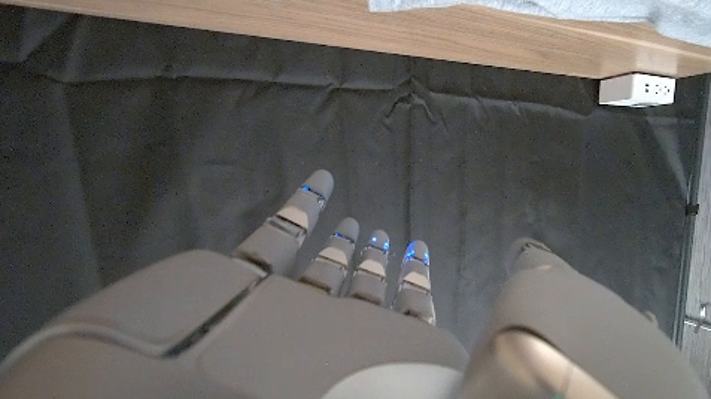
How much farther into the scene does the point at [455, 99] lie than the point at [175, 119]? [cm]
The difference in camera distance, the point at [455, 99] minus the point at [175, 119], is 10.9 cm.
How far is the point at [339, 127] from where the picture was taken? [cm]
The scene depth at the point at [339, 127] is 46.3 cm.
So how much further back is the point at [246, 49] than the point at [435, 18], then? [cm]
The camera's distance to the point at [246, 49] is greater than its distance to the point at [435, 18] by 6.7 cm.
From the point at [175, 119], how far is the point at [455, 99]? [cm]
The segment joining the point at [175, 119] and the point at [455, 99] has a length of 38.4 cm.
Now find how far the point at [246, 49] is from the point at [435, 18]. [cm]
The distance of the point at [435, 18] from the point at [246, 49] is about 22.8 cm.
